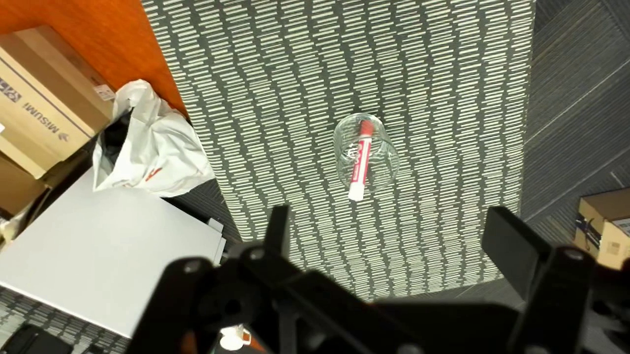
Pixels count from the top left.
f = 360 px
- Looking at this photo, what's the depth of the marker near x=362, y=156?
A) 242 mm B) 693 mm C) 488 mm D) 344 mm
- C) 488 mm
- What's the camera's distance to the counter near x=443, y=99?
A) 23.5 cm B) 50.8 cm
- B) 50.8 cm
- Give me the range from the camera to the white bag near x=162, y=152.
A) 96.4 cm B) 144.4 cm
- A) 96.4 cm
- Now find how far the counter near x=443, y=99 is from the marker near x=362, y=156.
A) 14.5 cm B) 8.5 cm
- A) 14.5 cm
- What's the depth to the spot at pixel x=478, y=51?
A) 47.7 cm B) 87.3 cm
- A) 47.7 cm
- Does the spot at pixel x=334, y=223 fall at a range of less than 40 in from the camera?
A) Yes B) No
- A) Yes
